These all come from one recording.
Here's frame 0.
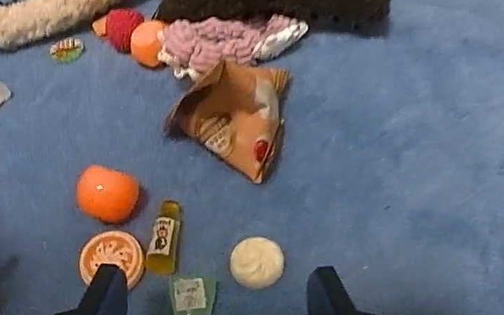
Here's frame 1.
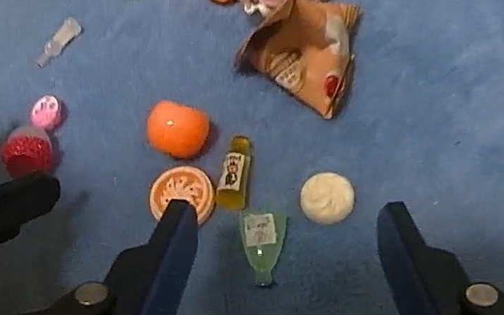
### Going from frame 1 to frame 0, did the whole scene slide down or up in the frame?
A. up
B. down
B

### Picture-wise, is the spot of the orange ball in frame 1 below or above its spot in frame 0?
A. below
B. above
B

